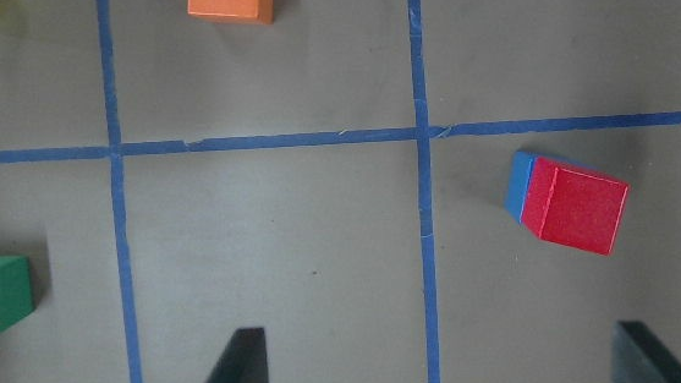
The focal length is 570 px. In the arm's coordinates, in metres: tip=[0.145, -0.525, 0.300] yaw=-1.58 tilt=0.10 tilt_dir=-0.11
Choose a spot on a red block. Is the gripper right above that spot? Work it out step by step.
Red block: pixel (575, 204)
Where the gripper would land: (406, 198)
Offset right in the image ≈ 0.104 m
Offset up in the image ≈ 0.006 m
Image right, in the arm's axes = (cos(yaw), sin(yaw)) = (cos(-1.58), sin(-1.58)) = (-0.009, -1.000)
Image up, in the arm's axes = (-sin(yaw), cos(yaw)) = (1.000, -0.009)
Move = offset right × image right + offset up × image up = 0.104 × (-0.009, -1.000) + 0.006 × (1.000, -0.009) = (0.005, -0.104) m
Target = tip + move = (0.145, -0.525) + (0.005, -0.104) = (0.150, -0.629) m
Distance to move = √(0.005² + (-0.104)²) = 0.104 m
Lined up (within 0.02 m)? 0.104 ≥ 0.02, so no
